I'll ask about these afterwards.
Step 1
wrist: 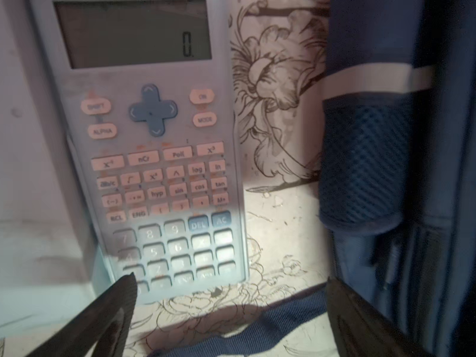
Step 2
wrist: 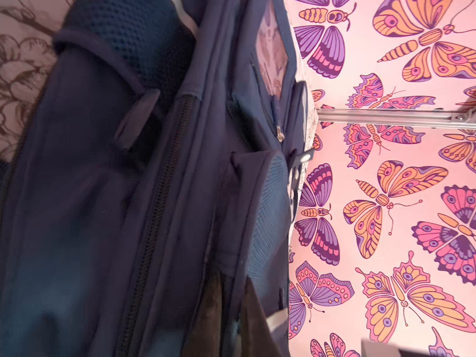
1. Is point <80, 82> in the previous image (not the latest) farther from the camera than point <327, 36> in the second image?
no
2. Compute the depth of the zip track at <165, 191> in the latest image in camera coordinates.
roughly 90 millimeters
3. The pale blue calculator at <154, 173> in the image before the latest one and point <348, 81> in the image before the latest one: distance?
roughly 97 millimeters
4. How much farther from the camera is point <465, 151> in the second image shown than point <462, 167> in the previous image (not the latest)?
499 millimeters
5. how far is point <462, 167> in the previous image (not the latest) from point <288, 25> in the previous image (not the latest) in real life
roughly 105 millimeters
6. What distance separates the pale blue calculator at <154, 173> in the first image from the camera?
roughly 97 millimeters
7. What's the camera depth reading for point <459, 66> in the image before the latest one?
roughly 84 millimeters
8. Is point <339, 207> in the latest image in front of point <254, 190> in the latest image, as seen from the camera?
no
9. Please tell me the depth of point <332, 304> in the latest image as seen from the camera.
roughly 675 millimeters
